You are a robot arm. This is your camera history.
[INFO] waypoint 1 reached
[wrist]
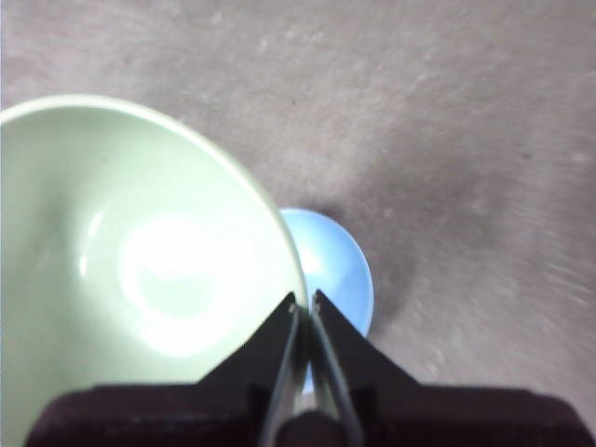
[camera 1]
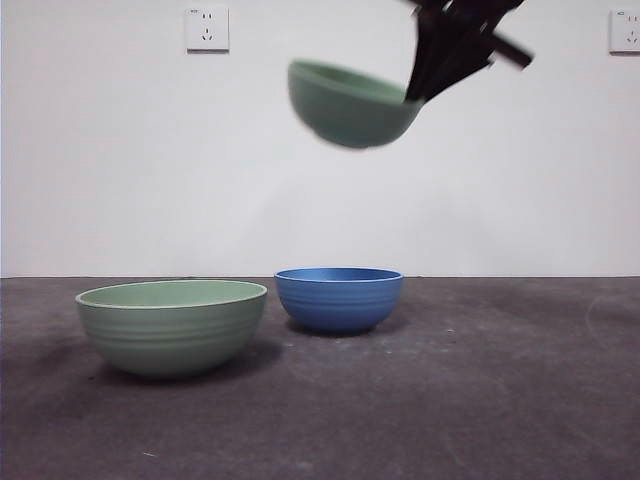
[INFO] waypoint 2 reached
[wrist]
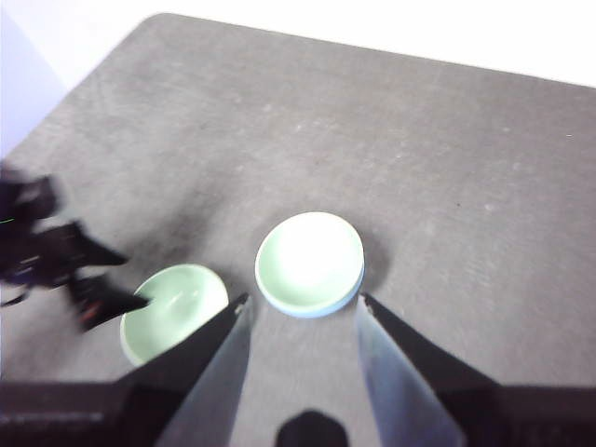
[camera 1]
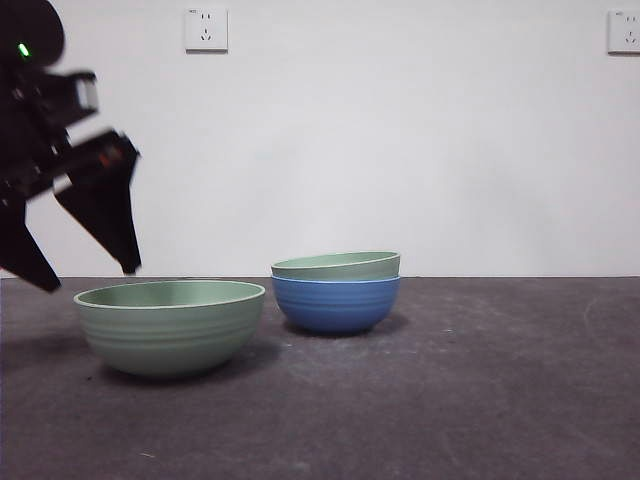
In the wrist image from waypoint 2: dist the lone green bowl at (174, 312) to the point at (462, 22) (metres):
0.626
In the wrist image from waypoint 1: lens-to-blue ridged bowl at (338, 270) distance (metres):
0.322
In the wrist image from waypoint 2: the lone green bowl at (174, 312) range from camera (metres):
0.571
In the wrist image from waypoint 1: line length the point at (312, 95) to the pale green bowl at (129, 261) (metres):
0.298
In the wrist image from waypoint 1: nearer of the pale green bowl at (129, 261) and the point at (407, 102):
pale green bowl at (129, 261)
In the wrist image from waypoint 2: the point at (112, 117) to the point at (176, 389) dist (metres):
0.833
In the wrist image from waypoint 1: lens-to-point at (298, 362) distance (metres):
0.115
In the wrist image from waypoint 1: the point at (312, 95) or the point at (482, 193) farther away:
point at (312, 95)
